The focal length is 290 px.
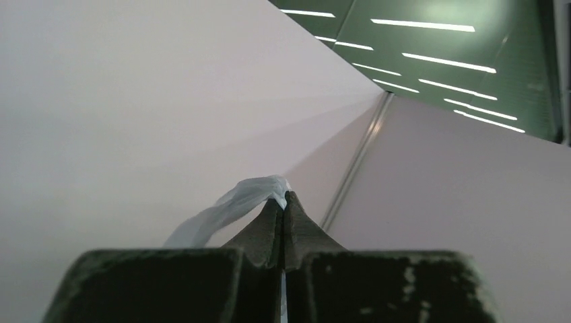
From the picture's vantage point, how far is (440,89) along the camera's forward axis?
10.458ft

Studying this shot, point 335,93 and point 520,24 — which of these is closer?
point 335,93

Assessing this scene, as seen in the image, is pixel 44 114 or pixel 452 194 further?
pixel 452 194

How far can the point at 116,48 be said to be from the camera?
452 millimetres

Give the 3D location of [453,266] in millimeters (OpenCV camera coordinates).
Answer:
(19, 12, 33)

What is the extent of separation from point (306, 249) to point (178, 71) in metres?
0.527

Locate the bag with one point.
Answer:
(225, 210)

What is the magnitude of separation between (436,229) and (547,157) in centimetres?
30.8

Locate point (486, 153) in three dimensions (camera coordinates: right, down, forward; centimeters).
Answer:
(52.9, -2.5, 76.0)

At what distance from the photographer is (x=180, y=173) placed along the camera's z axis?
61.8 cm

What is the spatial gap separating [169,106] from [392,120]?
2.315 feet

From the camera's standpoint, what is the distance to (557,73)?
218.9 cm

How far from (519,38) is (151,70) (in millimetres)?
2359

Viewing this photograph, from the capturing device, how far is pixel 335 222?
103.2cm

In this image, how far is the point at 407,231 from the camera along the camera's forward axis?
2.824 ft

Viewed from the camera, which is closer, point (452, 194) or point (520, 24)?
point (452, 194)

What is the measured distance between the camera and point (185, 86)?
1.789 feet

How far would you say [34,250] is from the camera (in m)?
0.509
